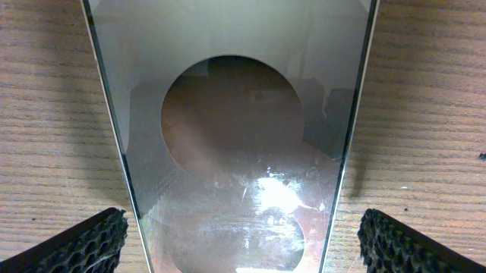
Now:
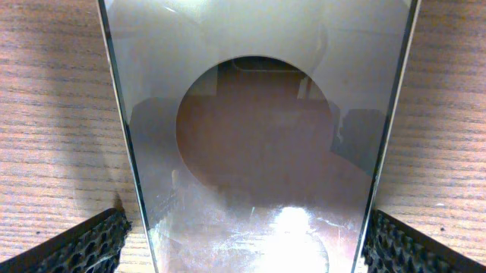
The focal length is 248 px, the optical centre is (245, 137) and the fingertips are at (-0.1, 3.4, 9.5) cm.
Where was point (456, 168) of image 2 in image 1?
[417, 155]
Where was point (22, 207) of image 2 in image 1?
[17, 195]
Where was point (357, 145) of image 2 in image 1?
[326, 135]
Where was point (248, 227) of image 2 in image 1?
[230, 210]
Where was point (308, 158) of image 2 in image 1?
[282, 147]
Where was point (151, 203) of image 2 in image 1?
[141, 190]
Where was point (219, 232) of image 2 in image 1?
[203, 215]
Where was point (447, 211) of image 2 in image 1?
[410, 193]
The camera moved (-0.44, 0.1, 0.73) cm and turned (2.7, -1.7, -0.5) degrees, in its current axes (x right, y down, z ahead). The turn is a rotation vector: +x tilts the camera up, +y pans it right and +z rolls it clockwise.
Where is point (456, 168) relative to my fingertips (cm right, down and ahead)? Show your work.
Same point in image 1: (417, 155)
Lens distortion: small
Corrected for the turn = (417, 155) rotated by (-2.7, 1.7, 0.5) degrees = (429, 169)
Shift in x = 429 - 456 = -27 px
Pixels from centre = 429 - 245 = 184 px
Depth = (focal length * move right - pixels from centre * move ahead) / shift = (248 * (-0.44) - 184 * 0.73) / (-27) = (-109.12 - 134.32) / (-27) = -243.44 / (-27) = 9.0 cm
Right of the camera ~ 7.8 cm
Down from the camera ~ 1.2 cm
Offset = (right, down, depth) - fingertips = (7.8, 1.2, 9.0) - (-0.1, 3.4, 9.5) = (7.9, -2.2, -0.5) cm
Between the fingers? no
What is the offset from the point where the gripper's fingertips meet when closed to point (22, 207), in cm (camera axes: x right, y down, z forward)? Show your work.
Same point in image 1: (17, 195)
Lens distortion: small
Corrected for the turn = (17, 195) rotated by (-2.7, 1.7, 0.5) degrees = (27, 204)
Shift in x = 27 - 22 = 5 px, too small to triangulate
Estimated depth ~ 9.5 cm
Right of the camera ~ -8.7 cm
Down from the camera ~ 2.8 cm
Offset = (right, down, depth) - fingertips = (-8.7, 2.8, 9.5) - (-0.1, 3.4, 9.5) = (-8.6, -0.6, 0.0) cm
Between the fingers? no
